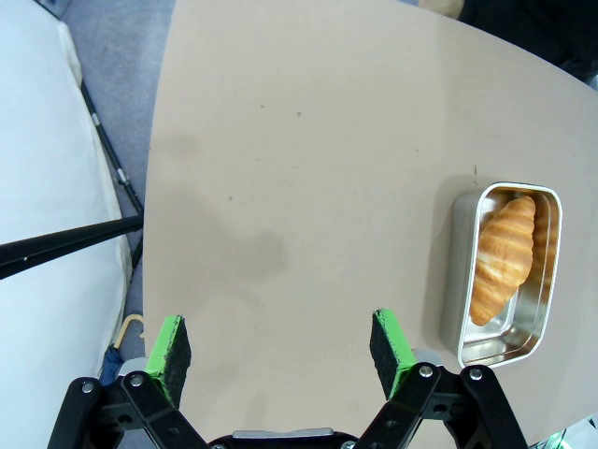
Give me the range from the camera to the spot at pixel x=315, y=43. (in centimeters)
Depth: 28.6 cm.
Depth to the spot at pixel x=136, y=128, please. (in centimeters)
I'd estimate 111.0 cm.
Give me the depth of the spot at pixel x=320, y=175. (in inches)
I'd say 11.8 in.
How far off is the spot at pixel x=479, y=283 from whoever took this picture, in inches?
12.1 in.
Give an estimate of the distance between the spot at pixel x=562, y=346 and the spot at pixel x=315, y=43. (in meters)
Roughly 0.516 m in a straight line.
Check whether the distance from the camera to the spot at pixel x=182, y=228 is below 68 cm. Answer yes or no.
yes
